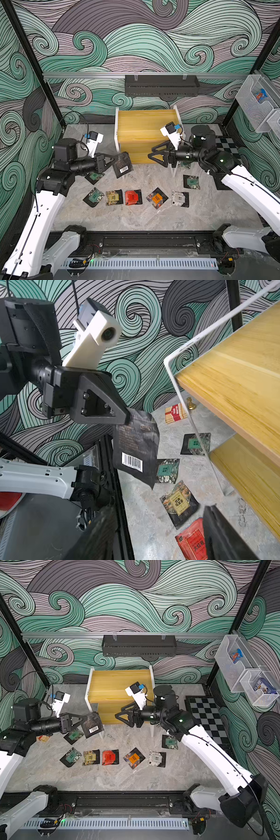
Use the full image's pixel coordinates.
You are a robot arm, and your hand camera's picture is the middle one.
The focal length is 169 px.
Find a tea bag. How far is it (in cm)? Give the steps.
Position in the image: (135, 450)
Opposite edges: (133, 476), (137, 411)
Size in the image = √((137 - 133)² + (476 - 411)²) = 65 px
True size ≈ 8.6 cm
Distance = focal length × true size / size in the image = 169 × 8.6 / 65 = 22.4 cm
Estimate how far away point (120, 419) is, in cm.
22.1
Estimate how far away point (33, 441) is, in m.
0.68
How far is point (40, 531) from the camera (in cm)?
57.3
